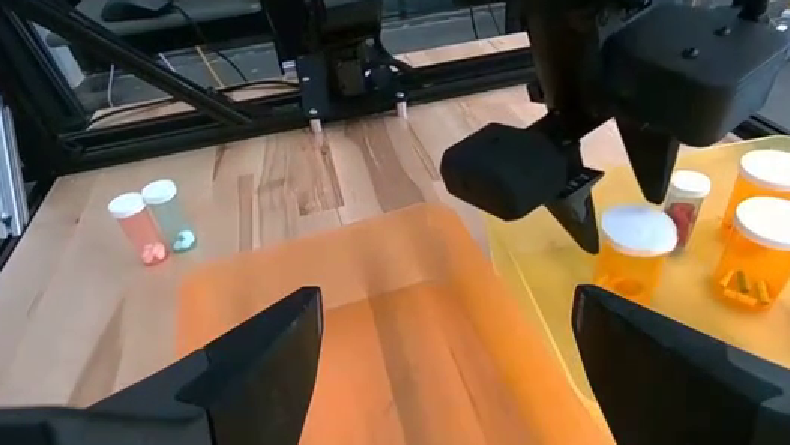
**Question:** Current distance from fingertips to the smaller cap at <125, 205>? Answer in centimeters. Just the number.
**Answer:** 36.6

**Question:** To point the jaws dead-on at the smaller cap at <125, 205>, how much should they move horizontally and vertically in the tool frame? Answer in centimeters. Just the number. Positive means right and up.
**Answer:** [-23.8, -6.6]

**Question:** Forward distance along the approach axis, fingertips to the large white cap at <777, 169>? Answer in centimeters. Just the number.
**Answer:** 22.7

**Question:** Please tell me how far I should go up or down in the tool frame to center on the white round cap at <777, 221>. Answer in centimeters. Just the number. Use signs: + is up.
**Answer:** -4.6

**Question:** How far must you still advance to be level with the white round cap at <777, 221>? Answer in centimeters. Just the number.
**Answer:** 17.7

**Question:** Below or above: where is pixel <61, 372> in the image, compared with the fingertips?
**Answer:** below

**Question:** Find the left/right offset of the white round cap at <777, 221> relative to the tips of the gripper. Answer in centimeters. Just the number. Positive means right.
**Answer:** +20.8

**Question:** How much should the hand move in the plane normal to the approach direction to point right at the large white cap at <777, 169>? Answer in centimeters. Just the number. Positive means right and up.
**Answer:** [+23.8, -2.6]

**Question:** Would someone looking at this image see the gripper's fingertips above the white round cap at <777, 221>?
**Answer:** no

